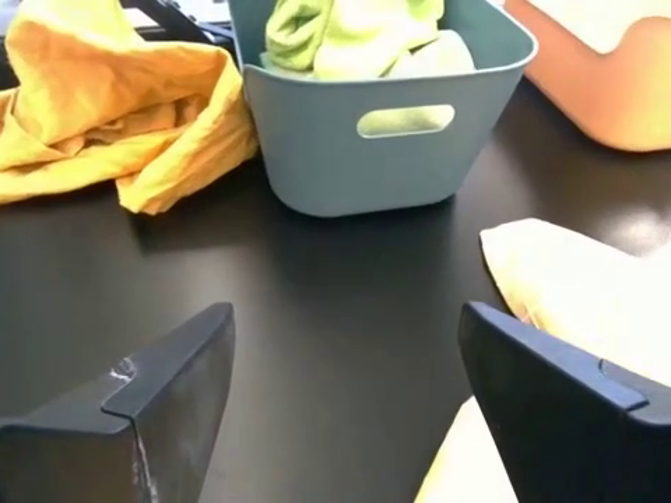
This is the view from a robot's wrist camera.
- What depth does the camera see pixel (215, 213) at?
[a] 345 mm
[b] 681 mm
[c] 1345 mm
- a
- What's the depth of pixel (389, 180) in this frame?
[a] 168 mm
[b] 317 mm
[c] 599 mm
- b
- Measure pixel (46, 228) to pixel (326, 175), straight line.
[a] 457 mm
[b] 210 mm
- b
